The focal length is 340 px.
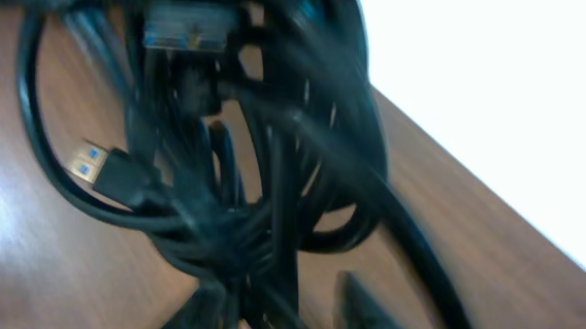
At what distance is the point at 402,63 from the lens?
60.4 cm

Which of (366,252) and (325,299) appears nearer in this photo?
(325,299)

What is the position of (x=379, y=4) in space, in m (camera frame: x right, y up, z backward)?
(0.151, 0.280, -0.589)

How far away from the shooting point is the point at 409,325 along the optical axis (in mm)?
427

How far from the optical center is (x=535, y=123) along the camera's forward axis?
0.48m

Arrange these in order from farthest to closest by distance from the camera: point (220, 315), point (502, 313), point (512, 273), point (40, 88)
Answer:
point (40, 88)
point (512, 273)
point (502, 313)
point (220, 315)

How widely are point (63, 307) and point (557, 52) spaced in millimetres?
668

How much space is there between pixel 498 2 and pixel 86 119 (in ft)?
2.04

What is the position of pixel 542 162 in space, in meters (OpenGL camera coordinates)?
(0.365, 0.003, -0.494)

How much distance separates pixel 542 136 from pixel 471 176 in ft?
0.43

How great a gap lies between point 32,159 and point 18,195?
0.194 feet

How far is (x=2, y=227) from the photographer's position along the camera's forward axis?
411mm

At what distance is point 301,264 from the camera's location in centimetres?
44.8

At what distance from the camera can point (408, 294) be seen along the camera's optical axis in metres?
0.45

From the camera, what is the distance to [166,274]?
1.352 feet

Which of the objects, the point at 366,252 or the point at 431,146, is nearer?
the point at 366,252

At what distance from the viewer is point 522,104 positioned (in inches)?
18.90
